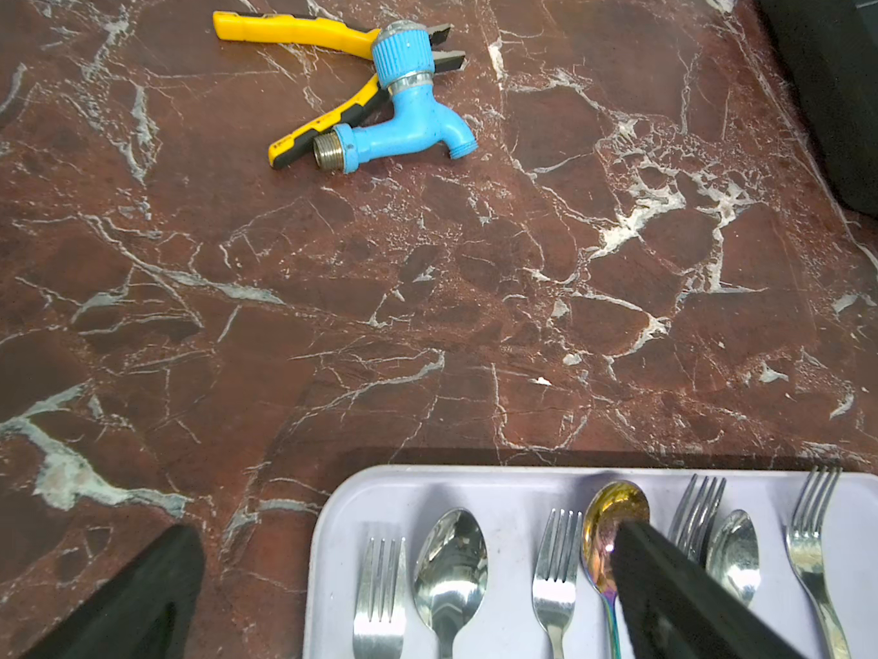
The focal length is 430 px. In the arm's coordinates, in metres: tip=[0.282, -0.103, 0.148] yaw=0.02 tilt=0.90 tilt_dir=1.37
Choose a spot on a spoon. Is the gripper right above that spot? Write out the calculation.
Spoon: pixel (453, 563)
Spot straight below the gripper: (337, 513)
Error right in the image: about 0.053 m
Error up in the image: about -0.020 m
Image right, in the arm's axes = (cos(yaw), sin(yaw)) = (cos(0.02), sin(0.02)) = (1.000, 0.020)
Image up, in the arm's axes = (-sin(yaw), cos(yaw)) = (-0.020, 1.000)
Move = error right * image right + error up * image up = 0.053 * (1.000, 0.020) + (-0.020) * (-0.020, 1.000) = (0.053, -0.019) m
Goal = tip + move = (0.282, -0.103) + (0.053, -0.019) = (0.335, -0.122) m
Length of the move = sqrt(0.053^2 + (-0.019)^2) = 0.056 m
Lined up (within 0.02 m)? 0.056 >= 0.02, so no
